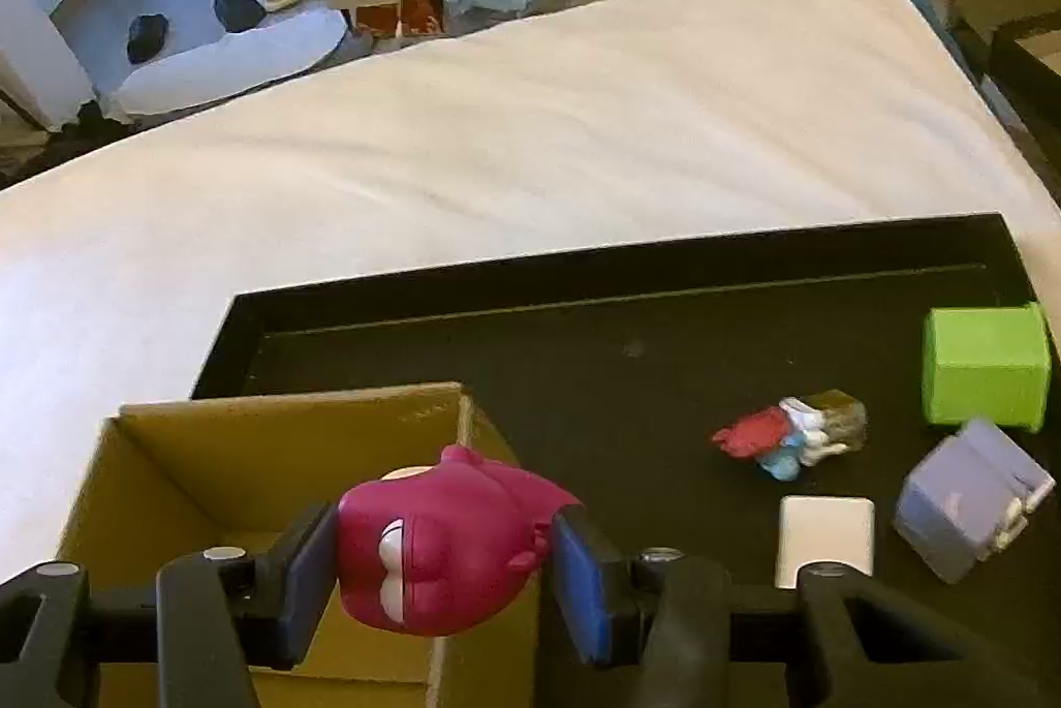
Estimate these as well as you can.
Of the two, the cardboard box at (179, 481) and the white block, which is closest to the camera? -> the white block
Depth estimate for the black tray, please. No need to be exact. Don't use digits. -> thirteen inches
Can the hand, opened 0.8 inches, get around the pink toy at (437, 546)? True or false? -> false
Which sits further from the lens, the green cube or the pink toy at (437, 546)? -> the green cube
